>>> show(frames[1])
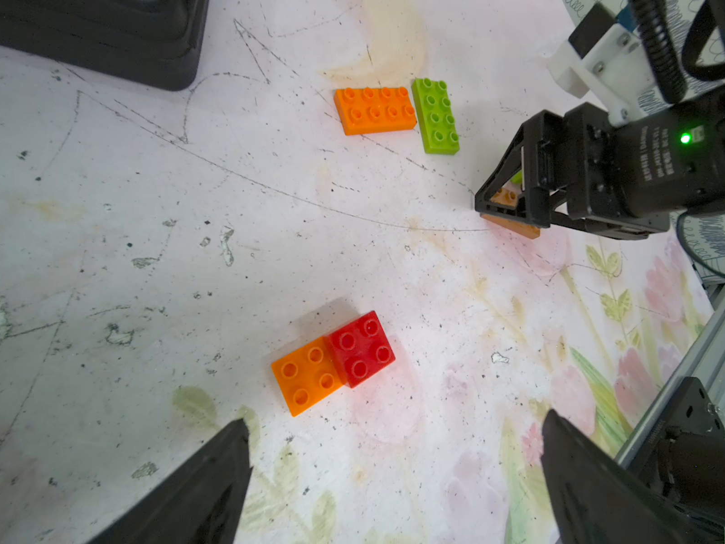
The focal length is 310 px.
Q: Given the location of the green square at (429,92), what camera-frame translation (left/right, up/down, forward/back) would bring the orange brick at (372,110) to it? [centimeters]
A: right 4.8 centimetres, up 3.3 centimetres, forward 3.6 centimetres
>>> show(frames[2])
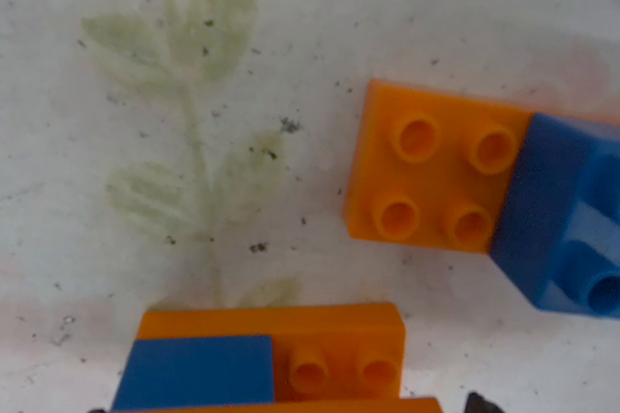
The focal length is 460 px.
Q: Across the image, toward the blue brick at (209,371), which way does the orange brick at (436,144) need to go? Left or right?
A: left
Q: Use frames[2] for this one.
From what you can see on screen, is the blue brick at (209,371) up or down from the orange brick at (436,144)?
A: down
